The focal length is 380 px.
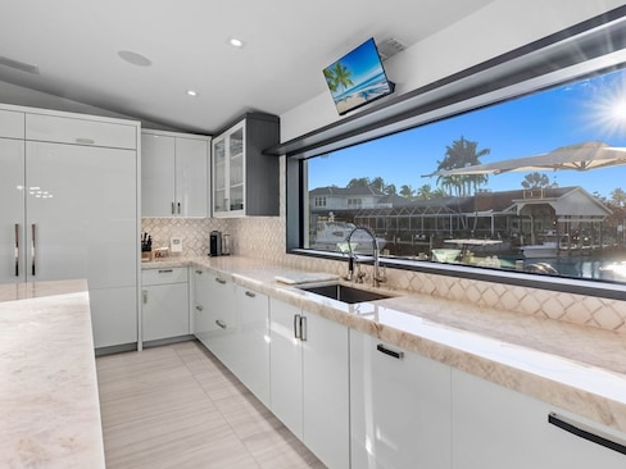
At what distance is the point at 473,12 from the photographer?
5.63 ft

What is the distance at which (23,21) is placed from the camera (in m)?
2.81

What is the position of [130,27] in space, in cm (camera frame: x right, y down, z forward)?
(-123, -141, 264)

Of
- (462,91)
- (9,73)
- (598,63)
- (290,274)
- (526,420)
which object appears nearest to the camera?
(526,420)

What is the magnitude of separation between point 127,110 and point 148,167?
0.68 meters

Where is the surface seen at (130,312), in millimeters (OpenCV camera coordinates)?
(-1846, 788, 4051)

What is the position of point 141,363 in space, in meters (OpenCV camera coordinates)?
(-1.61, 1.22, 3.77)

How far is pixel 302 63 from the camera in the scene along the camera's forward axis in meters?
2.61

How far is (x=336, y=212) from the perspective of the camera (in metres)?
3.33

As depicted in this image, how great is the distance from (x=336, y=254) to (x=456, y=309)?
1.55m

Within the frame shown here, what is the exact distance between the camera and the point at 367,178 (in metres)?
2.98

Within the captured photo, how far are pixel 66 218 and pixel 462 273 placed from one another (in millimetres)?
3569

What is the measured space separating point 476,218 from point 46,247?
369 cm

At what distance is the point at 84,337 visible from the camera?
1392 millimetres

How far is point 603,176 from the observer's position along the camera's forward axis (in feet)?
4.86

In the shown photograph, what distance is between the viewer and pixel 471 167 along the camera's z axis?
82.9 inches

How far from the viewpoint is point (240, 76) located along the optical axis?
3037mm

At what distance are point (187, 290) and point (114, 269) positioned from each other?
76 cm

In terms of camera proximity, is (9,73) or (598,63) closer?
(598,63)

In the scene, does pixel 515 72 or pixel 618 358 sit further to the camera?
pixel 515 72

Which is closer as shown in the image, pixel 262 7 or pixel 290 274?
pixel 262 7

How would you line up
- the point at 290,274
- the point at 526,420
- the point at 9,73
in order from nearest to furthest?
the point at 526,420
the point at 290,274
the point at 9,73

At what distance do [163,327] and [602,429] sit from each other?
4110 millimetres
